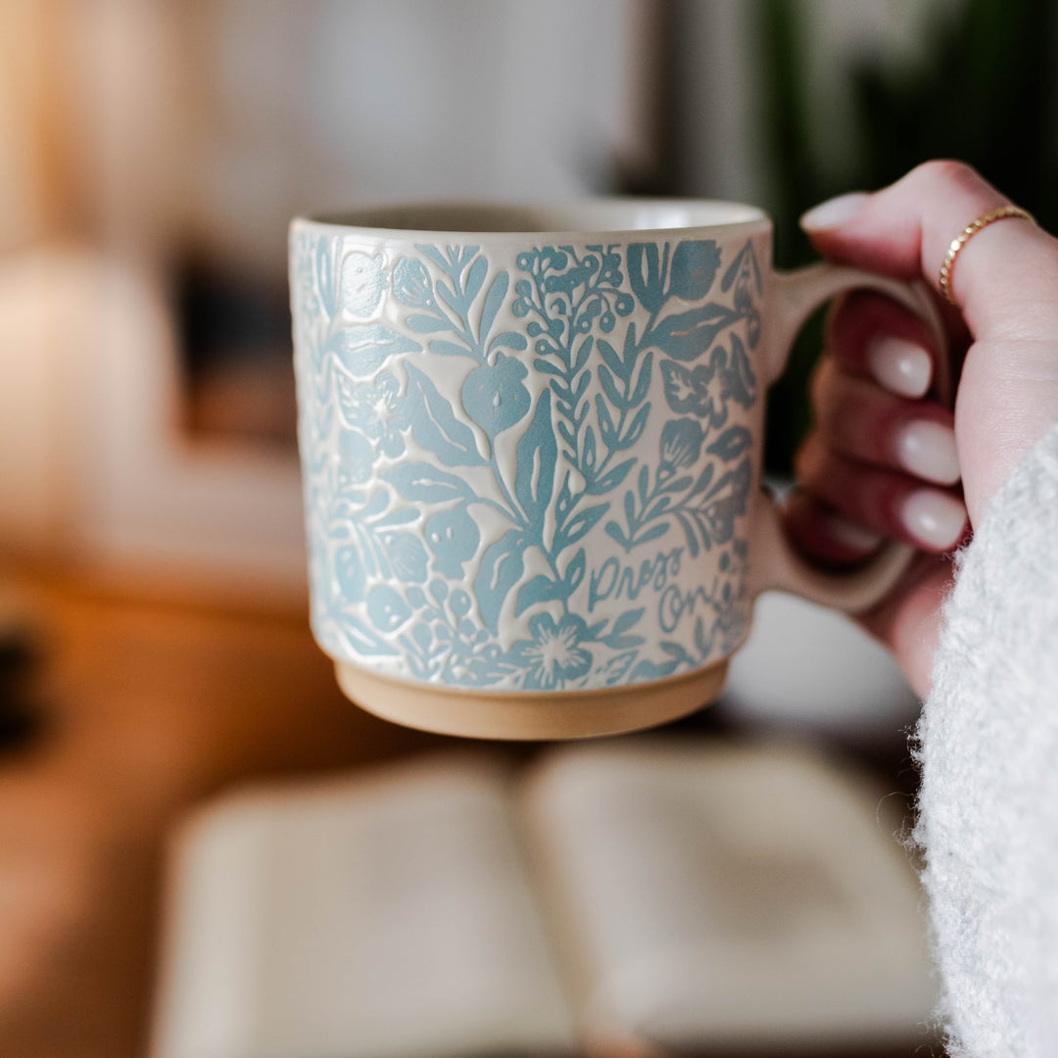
Input: If you stretched a string from the mug handle near (766, 521) straight to the unglazed mug base near (531, 705), how long would it be?
Options: 0.060 m | 0.129 m | 0.088 m | 0.189 m
Output: 0.060 m
Input: Check whether the width of the mug handle is under 0.08 m.
Options: No | Yes
Output: Yes
Input: how long the gold ring in real life
Options: 0.060 m | 0.034 m | 0.019 m
Output: 0.019 m
Input: Give me the depth of the gold ring.
Options: 0.197 m | 0.314 m
Output: 0.314 m
Input: How wide does the hand have to open to take the ceramic mug?
Options: 0.165 m | 0.095 m | 0.054 m
Output: 0.095 m
Input: What's the overall length of the mug handle?
Options: 0.064 m | 0.043 m | 0.029 m
Output: 0.064 m
Input: Distance between the ceramic mug near (550, 454) and the mug rim near (587, 209) please
Options: 0.085 m | 0.021 m | 0.171 m | 0.043 m
Output: 0.085 m
Input: Which is nearer to the camera, would you say: the mug rim or the ceramic mug?
Options: the ceramic mug | the mug rim
Output: the ceramic mug
